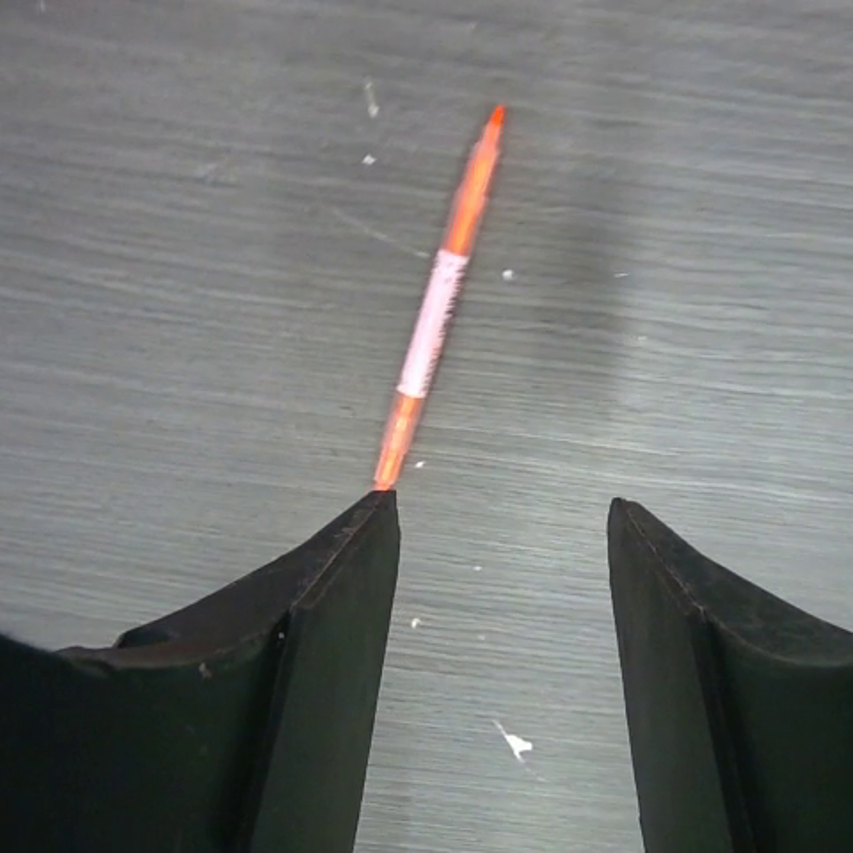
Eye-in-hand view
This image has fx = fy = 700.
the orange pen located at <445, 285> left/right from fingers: 19 millimeters to the left
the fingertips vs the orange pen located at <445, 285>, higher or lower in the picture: lower
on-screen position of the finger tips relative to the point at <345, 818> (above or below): above
